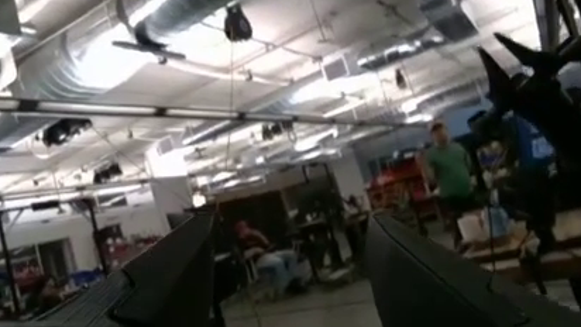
Q: How far is the spot at (178, 64) from where the picture was taken?
A: Maybe 4.37 m.
Q: what is distance of the spot at (292, 61) to the camera
A: Approximately 5.25 m.
Q: Given the spot at (326, 322) and the spot at (466, 58), return the one farther from the camera.
A: The spot at (466, 58) sits farther back.
Q: Using depth, how far is the spot at (264, 281) from the spot at (327, 159)?
A: Roughly 1.81 m in a straight line.
Q: Find the distance between the spot at (327, 159) and the camera.
A: 6.11 m from the camera.
Q: Could you estimate how far the spot at (319, 141) is from the camera?
A: It's about 6.07 m away.
Q: Checking: how far is the spot at (264, 281) from my camera right now?
A: 6.06 m from the camera.
Q: Between the spot at (326, 322) and the spot at (319, 141), what's the distance?
A: It comes to 2.28 m.
